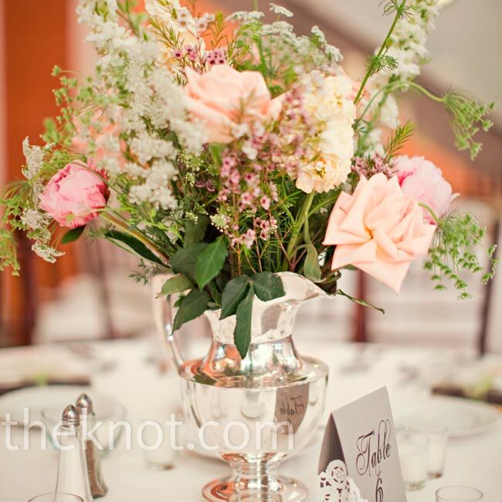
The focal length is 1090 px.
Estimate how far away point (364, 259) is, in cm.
103.8
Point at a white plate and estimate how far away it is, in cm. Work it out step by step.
Location: (452, 414)
Edge pixels: (395, 408), (499, 419)
Apparent size = √((499 − 395)² + (419 − 408)²) = 105 px
Actual size ≈ 13.6 cm
Distance = focal length × actual size ÷ apparent size = 1090 × 13.6 ÷ 105 = 141.2 cm
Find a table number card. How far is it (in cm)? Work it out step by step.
Location: (361, 453)
Edge pixels: (356, 501), (368, 394)
Apparent size = √((368 − 356)² + (501 − 394)²) = 108 px
Actual size ≈ 10.6 cm
Distance = focal length × actual size ÷ apparent size = 1090 × 10.6 ÷ 108 = 107.0 cm
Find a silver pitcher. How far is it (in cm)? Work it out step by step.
Location: (252, 395)
Edge pixels: (255, 297), (259, 500)
Apparent size = √((259 − 255)² + (500 − 297)²) = 203 px
Actual size ≈ 21.1 cm
Distance = focal length × actual size ÷ apparent size = 1090 × 21.1 ÷ 203 = 113.3 cm
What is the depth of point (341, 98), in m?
1.040
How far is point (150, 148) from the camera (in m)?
1.002
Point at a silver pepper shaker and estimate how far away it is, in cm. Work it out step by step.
Location: (91, 447)
Edge pixels: (83, 394), (99, 496)
Apparent size = √((99 − 83)² + (496 − 394)²) = 103 px
Actual size ≈ 11.4 cm
Distance = focal length × actual size ÷ apparent size = 1090 × 11.4 ÷ 103 = 120.6 cm
